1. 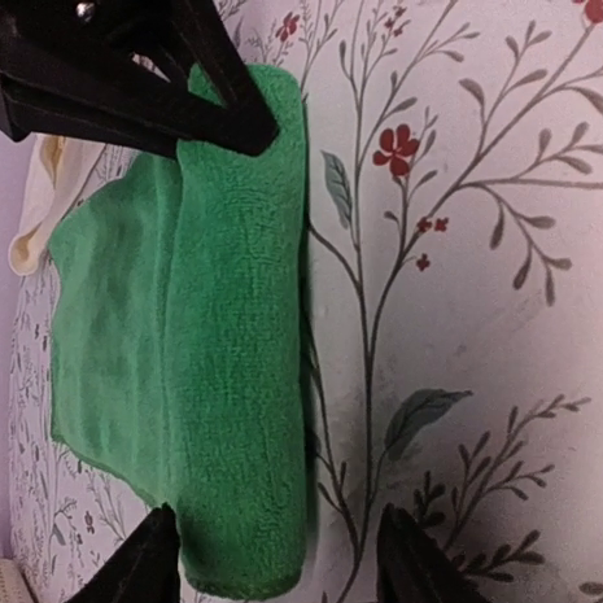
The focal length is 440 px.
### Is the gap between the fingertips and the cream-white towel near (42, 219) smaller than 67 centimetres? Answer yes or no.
Yes.

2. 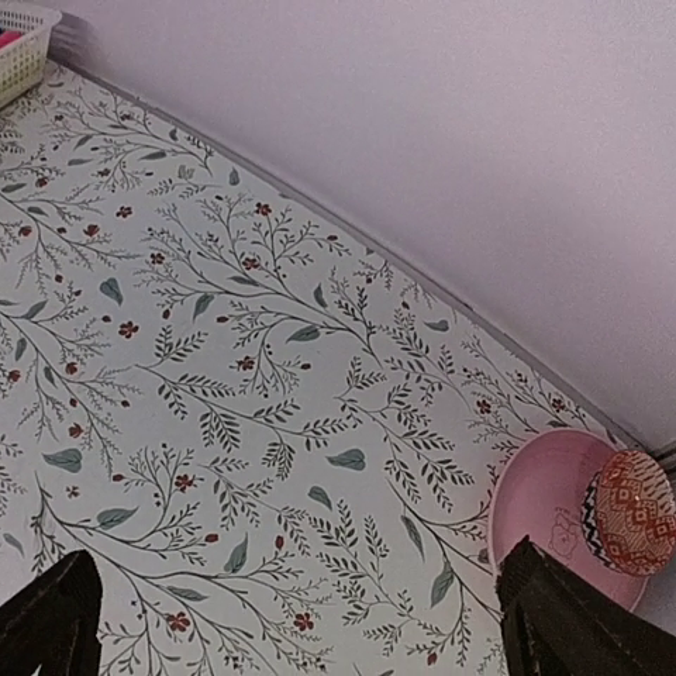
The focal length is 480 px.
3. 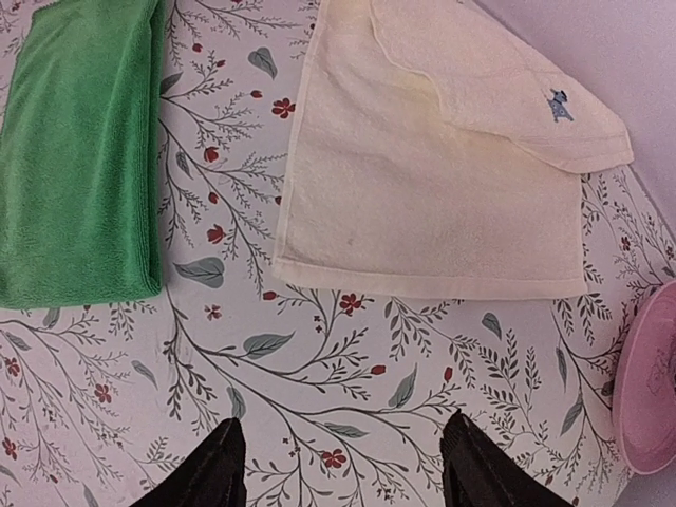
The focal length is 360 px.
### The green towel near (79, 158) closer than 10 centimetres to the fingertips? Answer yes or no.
No.

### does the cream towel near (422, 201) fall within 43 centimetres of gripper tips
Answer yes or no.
Yes.

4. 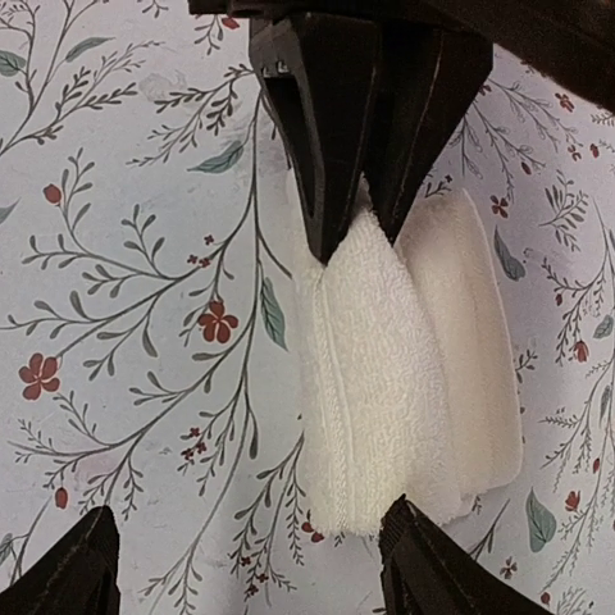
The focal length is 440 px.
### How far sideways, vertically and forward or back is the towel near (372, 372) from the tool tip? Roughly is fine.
Right 3 centimetres, then up 2 centimetres, then forward 4 centimetres.

